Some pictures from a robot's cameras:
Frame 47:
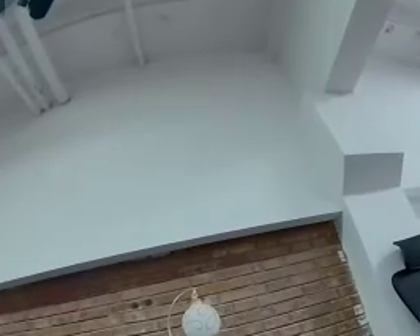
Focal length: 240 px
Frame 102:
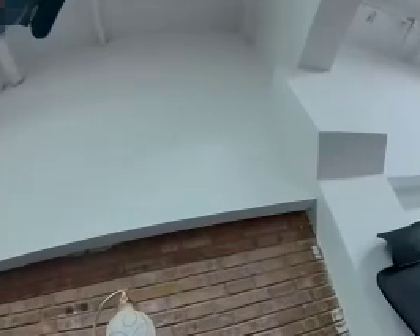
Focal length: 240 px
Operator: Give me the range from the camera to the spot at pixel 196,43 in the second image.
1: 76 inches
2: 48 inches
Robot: 1
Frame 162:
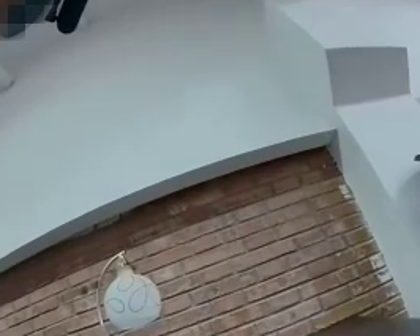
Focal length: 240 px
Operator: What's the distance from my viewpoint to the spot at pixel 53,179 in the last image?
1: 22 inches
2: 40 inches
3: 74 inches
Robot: 2
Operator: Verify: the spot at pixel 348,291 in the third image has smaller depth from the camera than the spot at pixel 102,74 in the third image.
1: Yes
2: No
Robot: 1
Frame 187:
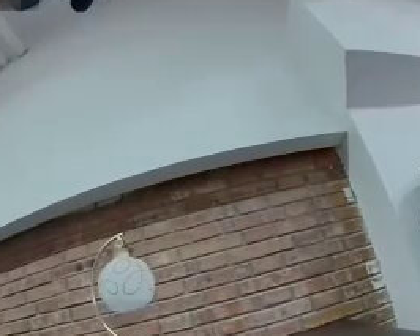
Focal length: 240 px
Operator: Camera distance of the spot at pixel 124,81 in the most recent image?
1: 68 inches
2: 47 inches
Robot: 2
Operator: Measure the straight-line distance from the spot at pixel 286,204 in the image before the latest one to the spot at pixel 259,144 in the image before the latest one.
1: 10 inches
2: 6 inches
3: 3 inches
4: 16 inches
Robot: 1
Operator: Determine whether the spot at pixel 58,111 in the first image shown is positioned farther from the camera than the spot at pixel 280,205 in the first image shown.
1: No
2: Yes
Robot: 2
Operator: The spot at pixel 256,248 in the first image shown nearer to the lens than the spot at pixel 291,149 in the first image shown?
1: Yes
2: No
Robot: 1
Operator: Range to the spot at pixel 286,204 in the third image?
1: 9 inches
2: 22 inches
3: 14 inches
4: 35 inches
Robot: 4
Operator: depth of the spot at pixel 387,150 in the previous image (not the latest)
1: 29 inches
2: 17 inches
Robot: 1
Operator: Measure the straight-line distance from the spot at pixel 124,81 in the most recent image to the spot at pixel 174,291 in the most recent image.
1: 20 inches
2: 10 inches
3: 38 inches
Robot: 3
